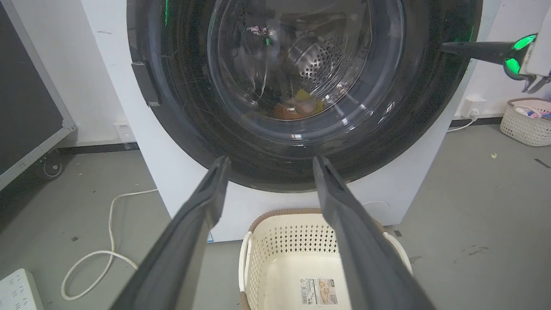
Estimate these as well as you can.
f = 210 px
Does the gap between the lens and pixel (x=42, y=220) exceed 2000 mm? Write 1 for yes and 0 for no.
0
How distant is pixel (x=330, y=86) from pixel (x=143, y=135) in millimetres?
Approximately 355 mm.
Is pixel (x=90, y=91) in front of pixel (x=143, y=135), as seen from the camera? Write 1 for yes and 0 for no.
0
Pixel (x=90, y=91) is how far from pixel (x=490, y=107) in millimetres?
Approximately 1913 mm.
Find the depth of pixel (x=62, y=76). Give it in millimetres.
Approximately 808 mm.
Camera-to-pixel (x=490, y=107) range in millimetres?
Approximately 1043 mm.
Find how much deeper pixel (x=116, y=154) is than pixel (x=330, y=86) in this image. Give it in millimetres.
Approximately 607 mm.
